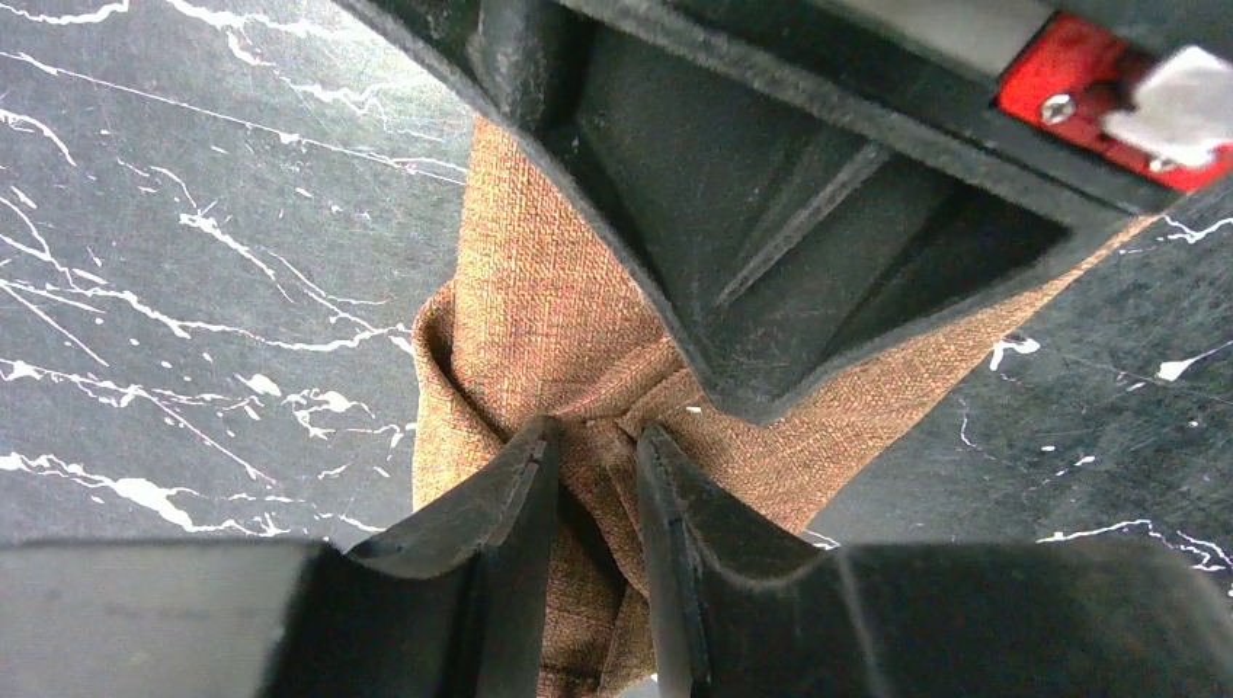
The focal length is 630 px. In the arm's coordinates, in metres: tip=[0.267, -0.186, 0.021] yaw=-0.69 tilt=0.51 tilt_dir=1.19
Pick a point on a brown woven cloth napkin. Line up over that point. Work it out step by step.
Brown woven cloth napkin: at (541, 341)
Spot straight below the gripper: (595, 429)
Offset right in the image ≈ -0.011 m
Offset up in the image ≈ 0.023 m
Image right, in the arm's axes = (cos(yaw), sin(yaw)) = (cos(-0.69), sin(-0.69)) = (0.771, -0.637)
Image up, in the arm's axes = (-sin(yaw), cos(yaw)) = (0.637, 0.771)
Move = offset right · image right + offset up · image up = -0.011 · (0.771, -0.637) + 0.023 · (0.637, 0.771) = (0.006, 0.025) m
New position = tip + move = (0.267, -0.186) + (0.006, 0.025) = (0.273, -0.161) m
Distance to move = √(0.006² + 0.025²) = 0.026 m
Already lined up (within 0.02 m)? 0.026 ≥ 0.02, so no
